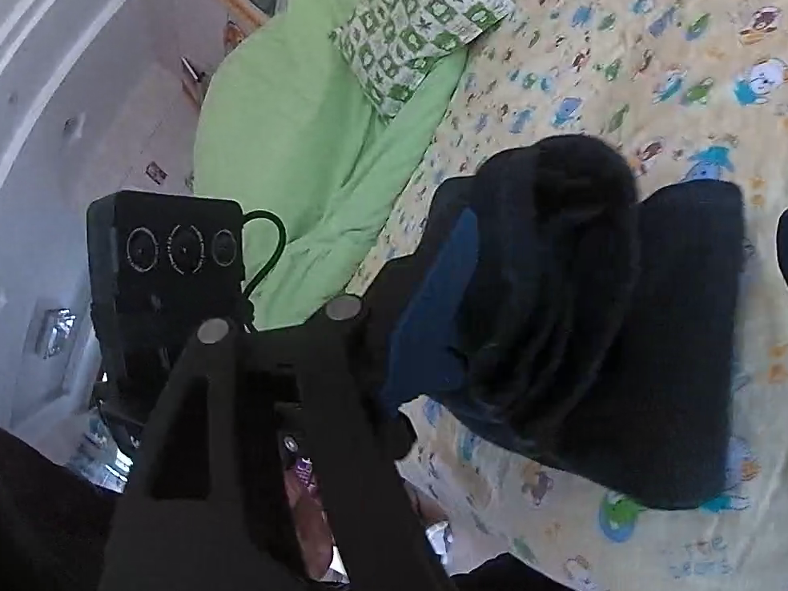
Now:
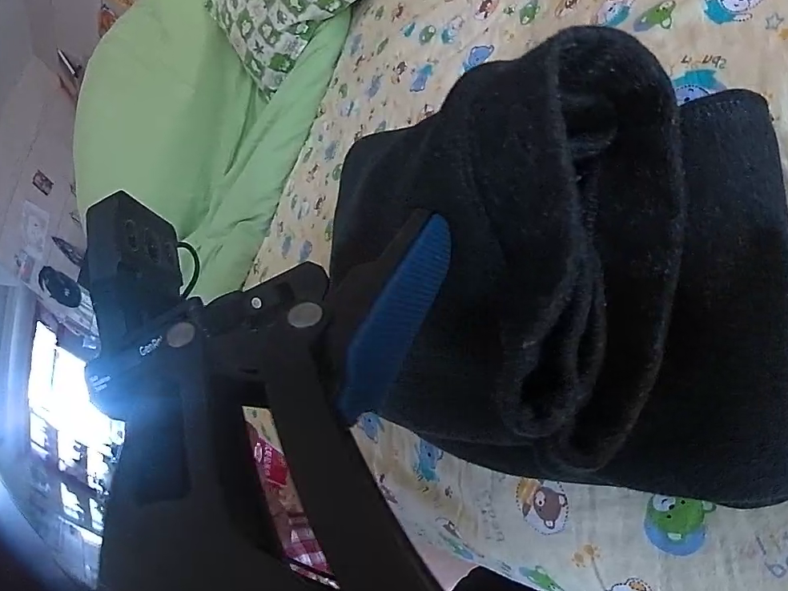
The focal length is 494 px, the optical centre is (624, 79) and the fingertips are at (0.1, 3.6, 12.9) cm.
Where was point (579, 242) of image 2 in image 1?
[551, 283]
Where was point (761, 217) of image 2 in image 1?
[704, 285]
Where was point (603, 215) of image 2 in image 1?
[583, 265]
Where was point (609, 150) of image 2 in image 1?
[598, 217]
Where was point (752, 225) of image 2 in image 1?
[688, 291]
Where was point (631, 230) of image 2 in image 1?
[594, 283]
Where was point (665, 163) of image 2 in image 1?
[624, 235]
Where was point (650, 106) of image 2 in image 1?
[617, 192]
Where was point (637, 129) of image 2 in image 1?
[612, 207]
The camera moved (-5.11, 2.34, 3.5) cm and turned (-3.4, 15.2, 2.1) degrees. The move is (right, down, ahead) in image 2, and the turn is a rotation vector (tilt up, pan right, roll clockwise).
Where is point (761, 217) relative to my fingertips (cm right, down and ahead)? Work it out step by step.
Same point in image 1: (704, 285)
Lens distortion: large, but it mostly cancels out here
Corrected for the turn = (704, 285) rotated by (3.4, -15.2, -2.1) degrees = (578, 249)
Disparity in x = 578 − 761 = -183 px
Pixels from centre = 578 − 624 = -46 px
Depth = (focal length × move right − pixels from centre × move ahead) ÷ disparity = (494 × (-5.11) − (-46) × 3.5) ÷ (-183) = (-2524.34 − (-161)) ÷ (-183) = -2363.34 ÷ (-183) = 12.9 cm
Right of the camera ≈ 3.8 cm
Down from the camera ≈ 3.8 cm
Offset = (right, down, depth) − fingertips = (3.8, 3.8, 12.9) − (0.1, 3.6, 12.9) = (3.7, 0.2, 0.0) cm
Between the fingers? maybe
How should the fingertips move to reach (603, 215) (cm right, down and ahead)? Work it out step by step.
Same point in image 1: (583, 265)
Lens distortion: small
Corrected for the turn = (583, 265) rotated by (3.4, -15.2, -2.1) degrees = (454, 246)
Disparity in x = 454 − 603 = -149 px
Pixels from centre = 454 − 624 = -170 px
Depth = (focal length × move right − pixels from centre × move ahead) ÷ disparity = (494 × (-5.11) − (-170) × 3.5) ÷ (-149) = (-2524.34 − (-595)) ÷ (-149) = -1929.34 ÷ (-149) = 12.9 cm
Right of the camera = (x − centre x) × depth ÷ focal length = (603 − 624) × 12.9 ÷ 494 = -0.5 cm
Down from the camera = (y − centre y) × depth ÷ focal length = (215 − 79) × 12.9 ÷ 494 = 3.6 cm
Offset = (right, down, depth) − fingertips = (-0.5, 3.6, 12.9) − (0.1, 3.6, 12.9) = (-0.6, 0.0, 0.0) cm
Between the fingers? yes
